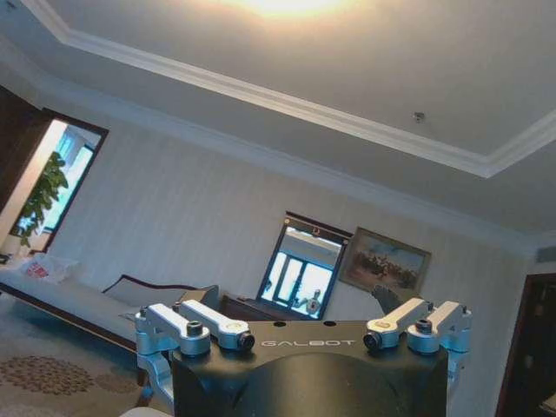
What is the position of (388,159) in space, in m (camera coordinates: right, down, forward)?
(1.001, -0.496, 3.118)

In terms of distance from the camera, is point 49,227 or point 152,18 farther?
point 49,227

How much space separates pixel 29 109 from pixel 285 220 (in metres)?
3.30

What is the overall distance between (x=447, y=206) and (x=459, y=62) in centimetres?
197.4

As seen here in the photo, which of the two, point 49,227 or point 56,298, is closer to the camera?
point 56,298

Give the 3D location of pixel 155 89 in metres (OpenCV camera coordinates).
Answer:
(-1.260, -1.262, 3.470)

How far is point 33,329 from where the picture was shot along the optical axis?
2.97 meters

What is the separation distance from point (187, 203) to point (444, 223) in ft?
9.26

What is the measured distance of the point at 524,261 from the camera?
11.759 feet

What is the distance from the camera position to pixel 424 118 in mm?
2583

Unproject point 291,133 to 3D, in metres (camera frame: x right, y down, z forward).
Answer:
(0.122, -0.781, 3.329)

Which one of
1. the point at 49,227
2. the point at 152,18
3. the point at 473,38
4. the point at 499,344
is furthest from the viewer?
the point at 49,227

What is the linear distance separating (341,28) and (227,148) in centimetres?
214.2

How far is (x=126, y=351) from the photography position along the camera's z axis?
322.4cm

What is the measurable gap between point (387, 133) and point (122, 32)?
244.0 cm

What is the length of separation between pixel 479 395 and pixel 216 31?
403.8 centimetres

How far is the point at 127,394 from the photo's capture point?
98.22 inches

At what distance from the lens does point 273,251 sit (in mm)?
3675

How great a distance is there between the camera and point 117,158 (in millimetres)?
3962

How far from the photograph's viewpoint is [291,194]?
380.3cm

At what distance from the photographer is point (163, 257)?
3.69 meters

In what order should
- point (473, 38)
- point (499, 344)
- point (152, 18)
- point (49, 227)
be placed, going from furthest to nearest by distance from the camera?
1. point (49, 227)
2. point (499, 344)
3. point (152, 18)
4. point (473, 38)

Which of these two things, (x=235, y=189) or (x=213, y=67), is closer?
(x=213, y=67)
